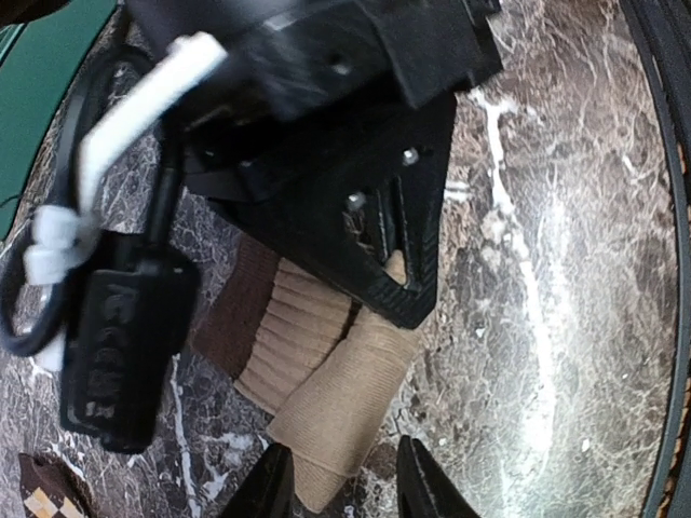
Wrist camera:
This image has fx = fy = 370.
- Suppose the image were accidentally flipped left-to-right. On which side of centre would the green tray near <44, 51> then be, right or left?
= right
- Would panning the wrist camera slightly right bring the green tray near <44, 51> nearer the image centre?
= no
